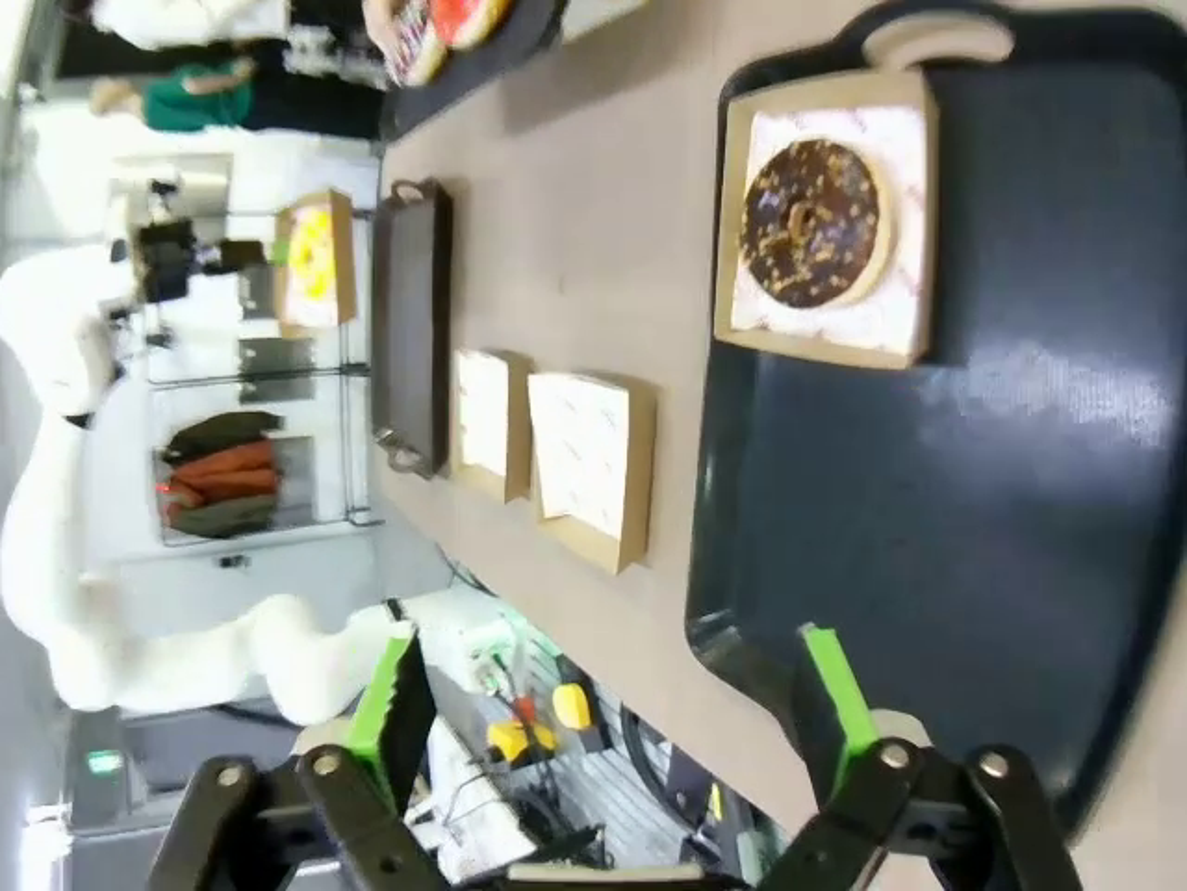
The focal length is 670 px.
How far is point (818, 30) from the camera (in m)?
0.330
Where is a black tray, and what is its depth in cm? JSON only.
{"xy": [970, 511], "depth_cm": 29.4}
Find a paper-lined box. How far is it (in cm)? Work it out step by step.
Position in the image: (590, 418)
Edge pixels: (592, 375), (592, 561)
Size in pixels = 561 - 375 = 186 px
Physical size ≈ 15.3 cm
Distance = focal length · physical size / size in pixels = 670 · 15.3 / 186 = 55.1 cm
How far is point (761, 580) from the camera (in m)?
0.417
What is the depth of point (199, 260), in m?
0.589
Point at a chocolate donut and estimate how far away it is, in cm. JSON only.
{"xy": [813, 218], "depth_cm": 31.4}
